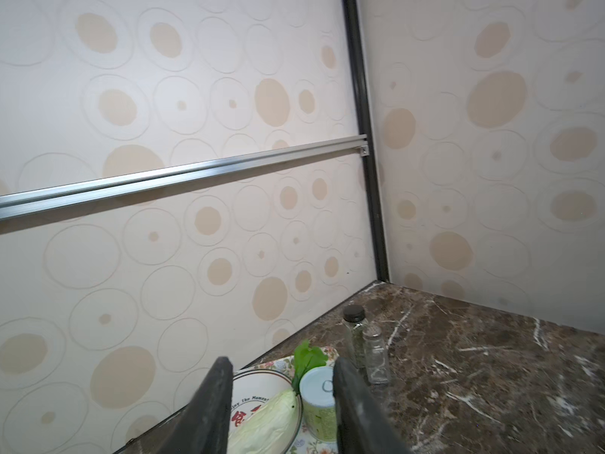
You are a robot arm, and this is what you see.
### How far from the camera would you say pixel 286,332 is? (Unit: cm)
Looks like 67.7 cm.

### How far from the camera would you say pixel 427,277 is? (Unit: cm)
Looks like 81.1 cm.

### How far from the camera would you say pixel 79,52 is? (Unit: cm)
Looks like 38.6 cm.

